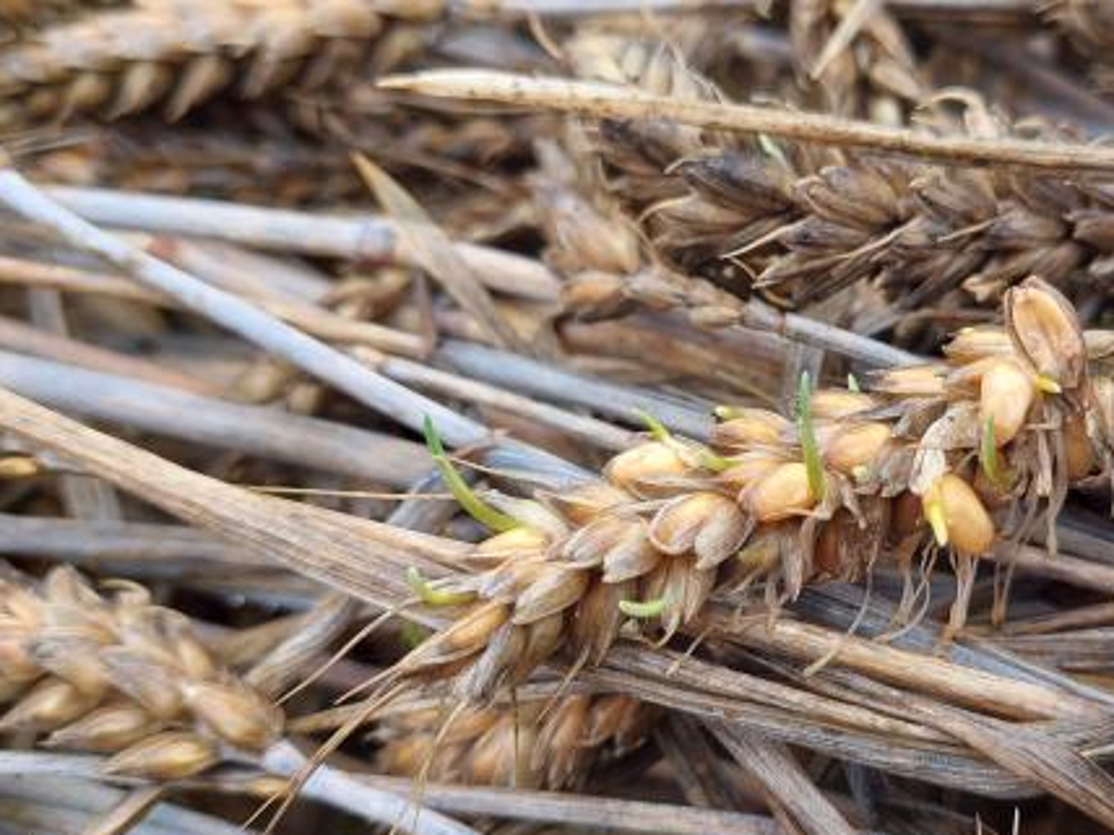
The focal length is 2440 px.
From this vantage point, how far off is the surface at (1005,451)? roughly 24.2 centimeters
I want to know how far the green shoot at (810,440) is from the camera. roughly 23.2 centimeters
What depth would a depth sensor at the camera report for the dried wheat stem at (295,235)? roughly 32.3 centimeters
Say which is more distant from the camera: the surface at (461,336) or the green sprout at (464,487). the surface at (461,336)
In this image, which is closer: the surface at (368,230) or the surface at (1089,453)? the surface at (1089,453)
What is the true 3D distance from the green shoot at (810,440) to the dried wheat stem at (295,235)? roughly 11.6 centimeters
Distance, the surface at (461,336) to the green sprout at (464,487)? roughly 8.2 centimeters
